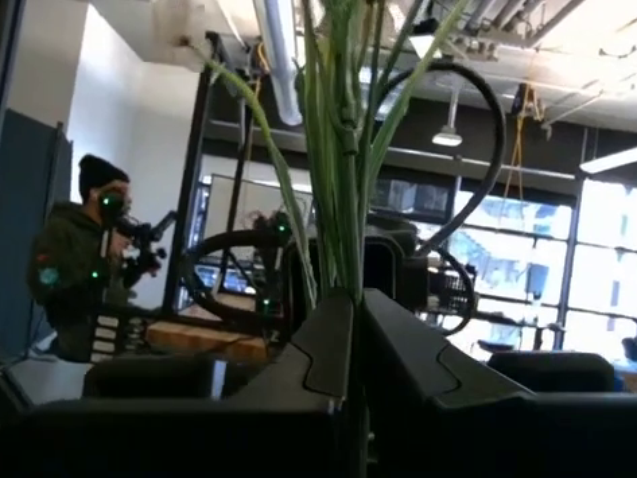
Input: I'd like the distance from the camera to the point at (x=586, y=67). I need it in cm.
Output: 371.5
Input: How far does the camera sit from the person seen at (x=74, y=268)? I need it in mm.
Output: 1685
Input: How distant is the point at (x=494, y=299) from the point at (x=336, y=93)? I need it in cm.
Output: 478.1
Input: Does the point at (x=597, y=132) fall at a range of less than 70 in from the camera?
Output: no
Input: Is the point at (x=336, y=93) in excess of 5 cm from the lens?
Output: yes
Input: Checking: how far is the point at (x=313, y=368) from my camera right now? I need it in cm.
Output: 6.6
